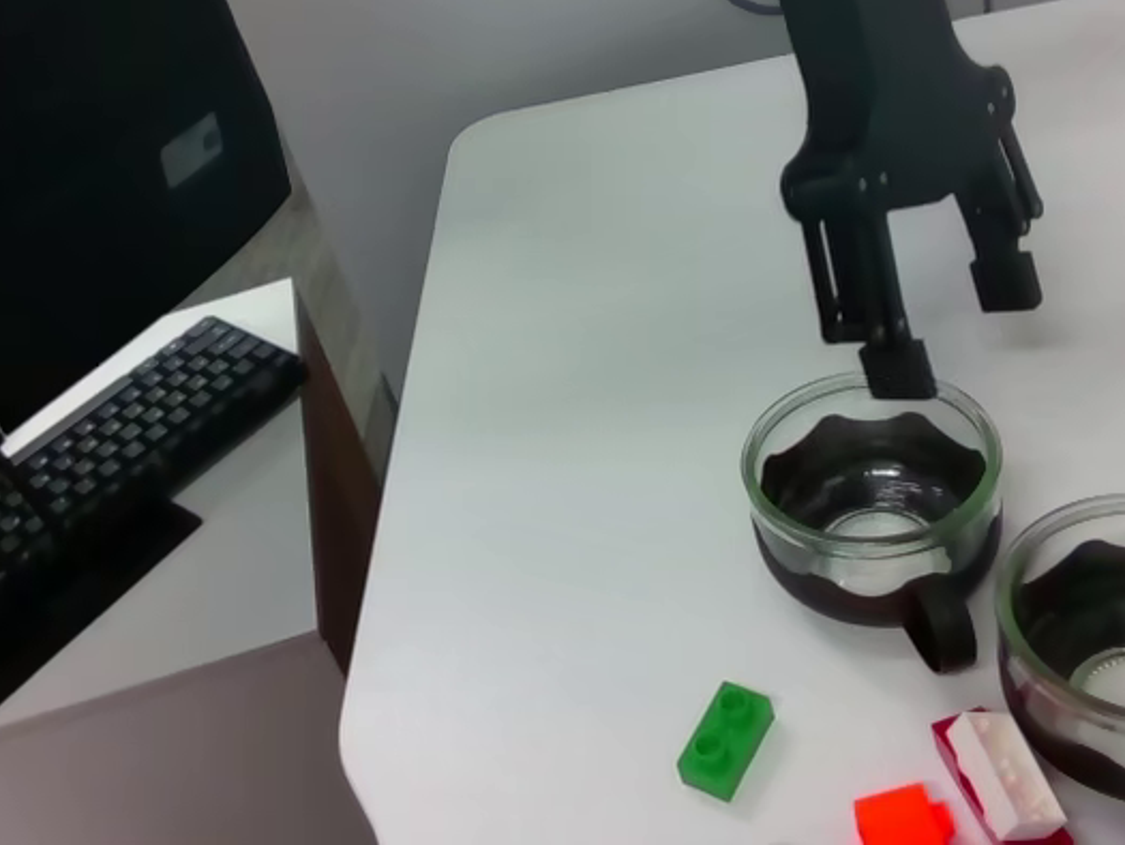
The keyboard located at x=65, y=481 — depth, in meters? Approximately 0.836 meters.
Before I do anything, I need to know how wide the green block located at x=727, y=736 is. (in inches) Close to 0.7 inches.
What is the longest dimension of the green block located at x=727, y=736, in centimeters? 3.2 centimeters end to end.
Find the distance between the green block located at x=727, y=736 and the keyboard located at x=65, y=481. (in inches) The distance is about 22.8 inches.
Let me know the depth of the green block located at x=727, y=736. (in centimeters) 37.6 centimeters, roughly.
